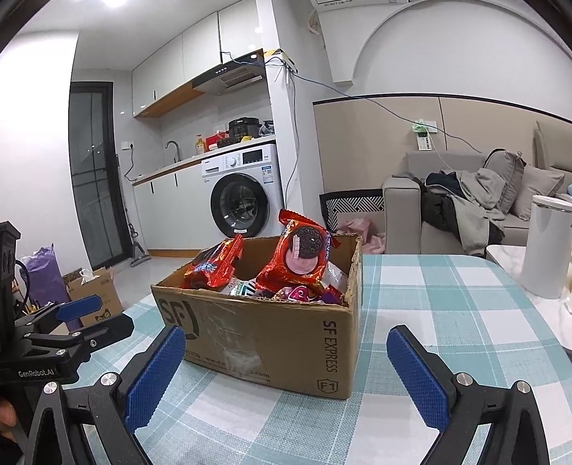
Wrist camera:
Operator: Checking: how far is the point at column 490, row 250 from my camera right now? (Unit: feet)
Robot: 2.2
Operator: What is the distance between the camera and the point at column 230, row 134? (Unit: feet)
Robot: 6.9
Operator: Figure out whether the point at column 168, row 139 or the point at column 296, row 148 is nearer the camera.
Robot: point at column 296, row 148
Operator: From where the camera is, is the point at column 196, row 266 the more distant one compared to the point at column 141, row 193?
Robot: nope
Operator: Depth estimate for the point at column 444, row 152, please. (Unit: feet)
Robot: 5.2
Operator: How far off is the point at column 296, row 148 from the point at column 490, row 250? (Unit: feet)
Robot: 4.2
